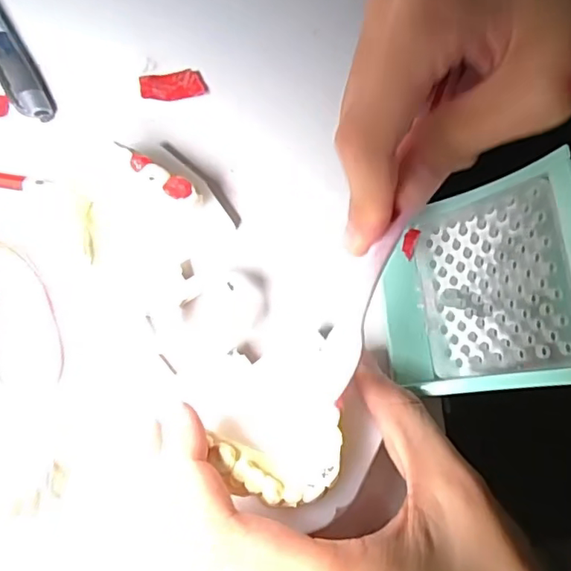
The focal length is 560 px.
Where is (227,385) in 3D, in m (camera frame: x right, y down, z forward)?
(-0.022, 0.038, 0.218)

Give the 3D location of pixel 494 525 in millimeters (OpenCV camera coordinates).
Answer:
(67, 77, 177)

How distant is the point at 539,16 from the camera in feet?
0.476

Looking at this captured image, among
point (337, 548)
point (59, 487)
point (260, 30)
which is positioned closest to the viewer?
point (337, 548)

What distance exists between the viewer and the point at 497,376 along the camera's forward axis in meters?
0.196

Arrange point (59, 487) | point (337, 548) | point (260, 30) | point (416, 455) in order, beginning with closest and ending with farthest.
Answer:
point (337, 548), point (416, 455), point (59, 487), point (260, 30)

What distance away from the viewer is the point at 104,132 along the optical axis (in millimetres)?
257

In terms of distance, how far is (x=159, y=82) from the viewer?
0.856 ft

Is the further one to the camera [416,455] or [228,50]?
[228,50]

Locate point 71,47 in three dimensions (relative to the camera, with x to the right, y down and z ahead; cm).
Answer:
(-10.2, -11.5, 27.1)

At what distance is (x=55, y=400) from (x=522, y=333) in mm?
191

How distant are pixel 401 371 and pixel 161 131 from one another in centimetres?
15.1

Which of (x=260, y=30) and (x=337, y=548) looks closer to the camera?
(x=337, y=548)

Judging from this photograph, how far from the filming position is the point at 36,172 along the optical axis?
257 mm

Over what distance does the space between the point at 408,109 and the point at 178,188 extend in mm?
101

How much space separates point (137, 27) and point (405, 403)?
213 mm

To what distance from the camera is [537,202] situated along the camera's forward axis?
7.16 inches

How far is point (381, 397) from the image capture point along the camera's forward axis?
201mm

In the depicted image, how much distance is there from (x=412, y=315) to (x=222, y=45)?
155 millimetres

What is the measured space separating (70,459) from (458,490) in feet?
0.506

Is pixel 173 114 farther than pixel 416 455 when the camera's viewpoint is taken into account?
Yes

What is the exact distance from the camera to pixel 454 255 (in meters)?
0.211

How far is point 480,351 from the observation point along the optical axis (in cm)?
20.2
